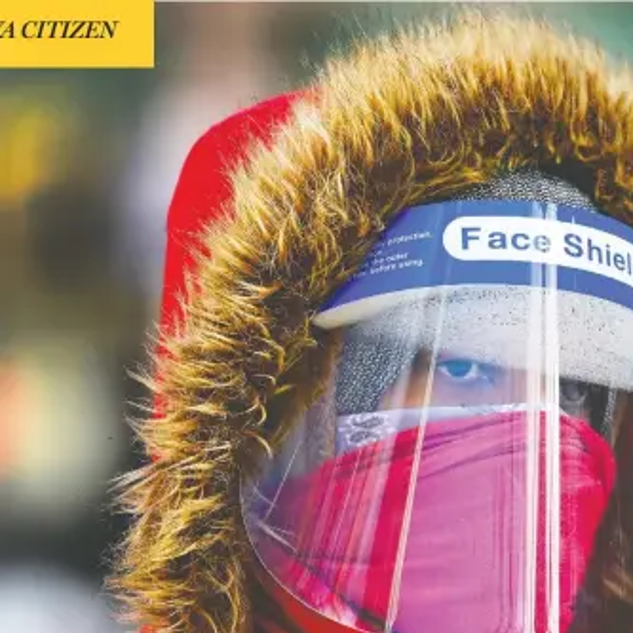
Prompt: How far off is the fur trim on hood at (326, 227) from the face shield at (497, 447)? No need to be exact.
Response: About 0.14 m apart.

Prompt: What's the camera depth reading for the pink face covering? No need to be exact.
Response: 0.93 m from the camera.

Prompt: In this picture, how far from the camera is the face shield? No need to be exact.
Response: 0.93 m or so.

